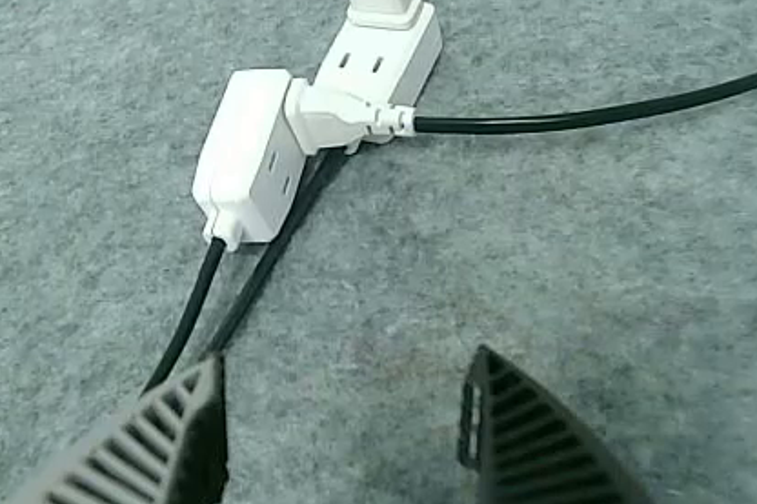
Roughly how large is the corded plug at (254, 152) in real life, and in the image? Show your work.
Actual size ≈ 5.6 cm
Edges: (225, 240), (282, 71)
Size in pixels = sqrt((282 - 225)^2 + (240 - 71)^2) = 178 px
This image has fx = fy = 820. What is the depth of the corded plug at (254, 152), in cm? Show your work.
Distance from the camera = focal length * actual size / size in pixels = 820 * 5.6 / 178 = 25.8 cm
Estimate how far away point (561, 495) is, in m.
0.095
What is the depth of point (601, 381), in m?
0.201
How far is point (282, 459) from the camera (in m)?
0.210
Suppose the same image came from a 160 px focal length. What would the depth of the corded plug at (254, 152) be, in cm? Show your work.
Distance from the camera = focal length * actual size / size in pixels = 160 * 5.6 / 178 = 5.0 cm
